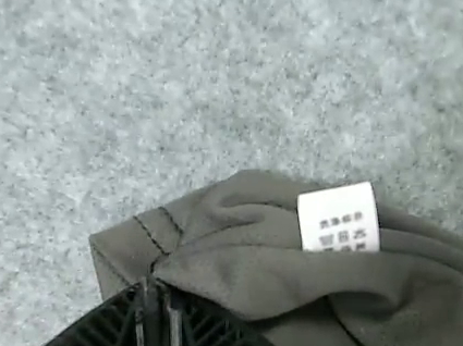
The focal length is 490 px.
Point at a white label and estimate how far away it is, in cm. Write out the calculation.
Position in the image: (339, 218)
Endpoints: (300, 226), (377, 216)
Span in the image = sqrt((377 - 300)^2 + (226 - 216)^2) = 78 px
True span ≈ 1.8 cm
Distance from the camera = focal length * true span / span in the image = 490 * 1.8 / 78 = 11.3 cm
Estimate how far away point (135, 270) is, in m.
0.125
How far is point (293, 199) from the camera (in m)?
0.121
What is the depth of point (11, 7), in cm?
12.9
